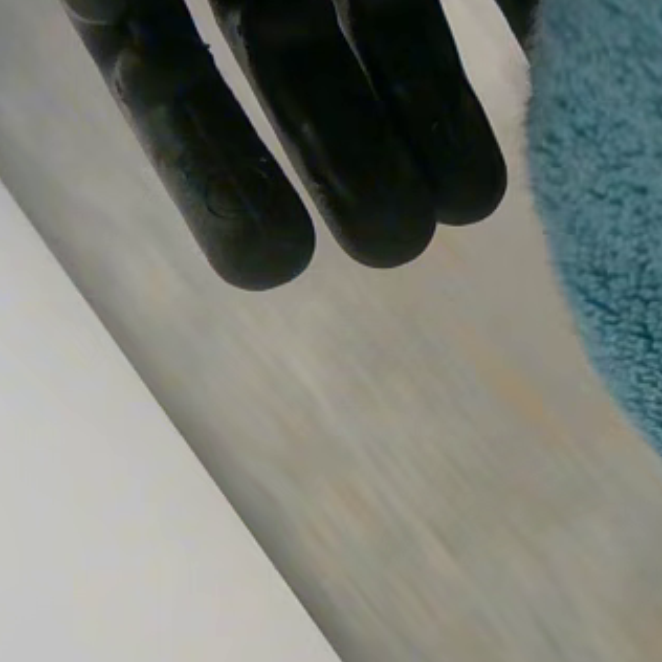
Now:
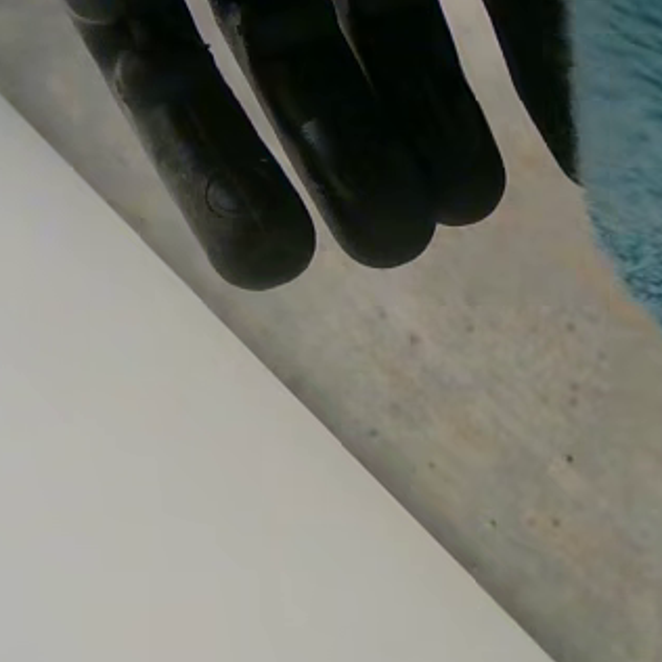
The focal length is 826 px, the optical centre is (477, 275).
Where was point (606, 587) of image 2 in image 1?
[426, 619]
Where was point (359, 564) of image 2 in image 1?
[182, 576]
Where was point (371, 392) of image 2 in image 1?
[230, 403]
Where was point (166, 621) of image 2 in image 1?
out of view
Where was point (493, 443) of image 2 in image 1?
[338, 466]
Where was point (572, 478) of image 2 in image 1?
[408, 510]
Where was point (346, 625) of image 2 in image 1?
[153, 637]
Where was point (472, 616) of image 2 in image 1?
[292, 636]
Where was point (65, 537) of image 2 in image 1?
out of view
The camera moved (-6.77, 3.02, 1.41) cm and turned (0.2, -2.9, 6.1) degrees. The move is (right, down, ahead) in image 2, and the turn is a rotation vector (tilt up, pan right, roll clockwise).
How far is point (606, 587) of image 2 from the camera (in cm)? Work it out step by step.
Match in image 1: (426, 619)
Lens distortion: small
With the camera's turn undone = (426, 619) rotated by (-0.2, 2.9, -6.1) degrees = (505, 623)
Disparity in x = 505 - 606 = -101 px
Pixels from centre = 505 - 477 = 28 px
Depth = (focal length × move right - pixels from centre × move ahead) / disparity = (826 × (-6.77) - 28 × 1.41) / (-101) = (-5592.02 - 39.48) / (-101) = -5631.5 / (-101) = 55.8 cm
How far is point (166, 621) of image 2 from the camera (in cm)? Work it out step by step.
Match in image 1: out of view, so can't triangulate
Depth ≈ 40.2 cm
